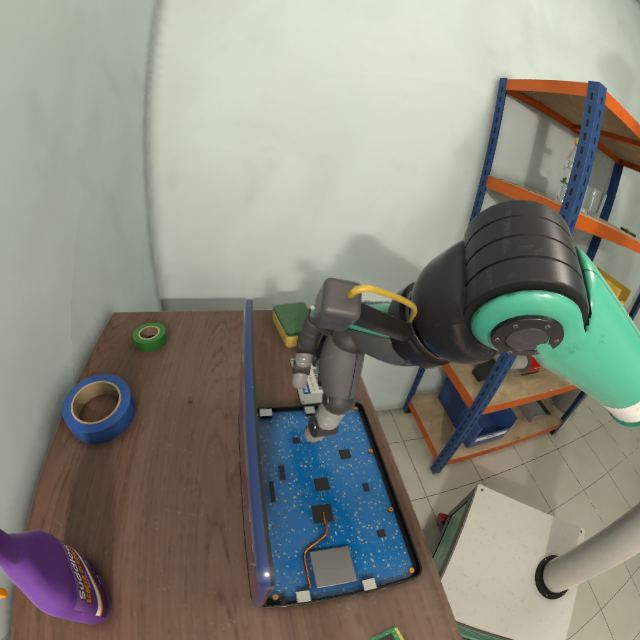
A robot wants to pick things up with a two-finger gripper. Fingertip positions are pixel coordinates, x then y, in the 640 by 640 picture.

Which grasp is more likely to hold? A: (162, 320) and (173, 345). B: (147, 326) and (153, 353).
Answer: B

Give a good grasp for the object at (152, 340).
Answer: [[130, 344], [171, 334]]

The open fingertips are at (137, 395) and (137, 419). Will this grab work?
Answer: No

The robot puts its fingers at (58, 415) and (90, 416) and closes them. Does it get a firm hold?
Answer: No

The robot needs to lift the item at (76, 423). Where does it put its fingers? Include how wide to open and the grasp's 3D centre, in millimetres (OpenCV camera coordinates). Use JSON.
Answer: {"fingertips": [[113, 403], [136, 390]], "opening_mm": 42, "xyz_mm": [-287, 113, 397]}

